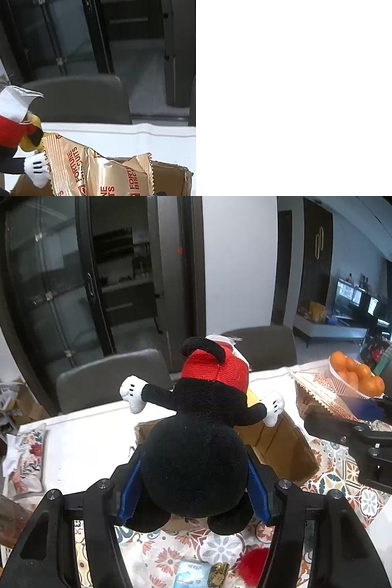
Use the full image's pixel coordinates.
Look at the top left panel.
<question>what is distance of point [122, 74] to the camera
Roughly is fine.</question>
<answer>Its depth is about 2.5m.</answer>
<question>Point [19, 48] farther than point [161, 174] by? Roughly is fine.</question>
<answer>The gap is 1.4m.</answer>
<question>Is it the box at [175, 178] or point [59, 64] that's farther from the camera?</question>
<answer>Point [59, 64], I'd say.</answer>
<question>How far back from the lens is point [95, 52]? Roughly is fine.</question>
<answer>Roughly 1.5m.</answer>
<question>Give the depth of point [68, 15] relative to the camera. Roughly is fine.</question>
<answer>1.4m.</answer>
